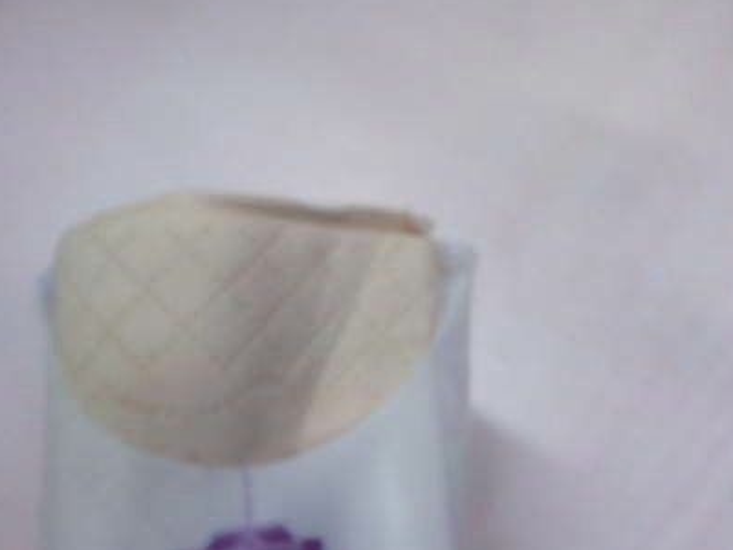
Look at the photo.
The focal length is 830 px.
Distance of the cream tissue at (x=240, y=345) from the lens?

About 84 millimeters.

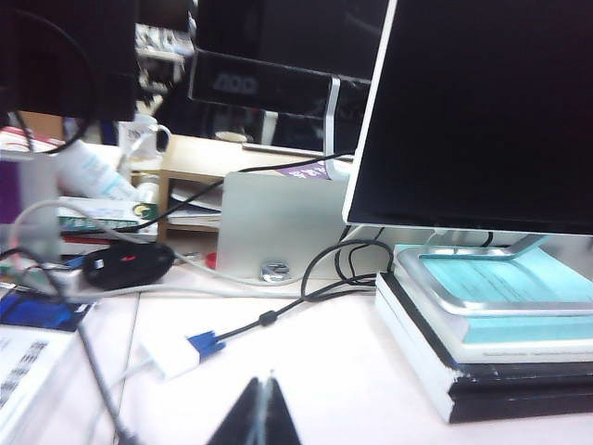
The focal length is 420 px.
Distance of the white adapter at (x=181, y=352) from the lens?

About 450 millimeters.

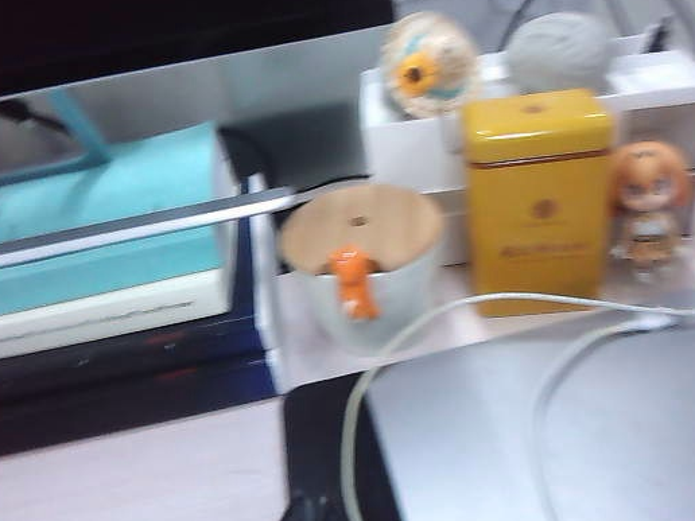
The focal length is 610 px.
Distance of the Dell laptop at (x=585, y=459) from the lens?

About 285 millimeters.

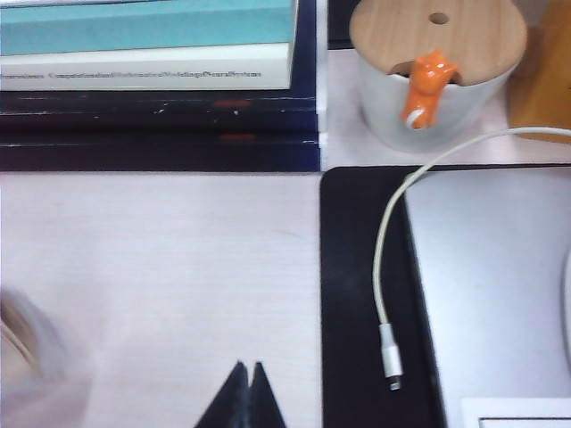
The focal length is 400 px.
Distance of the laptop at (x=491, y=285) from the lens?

About 218 millimeters.

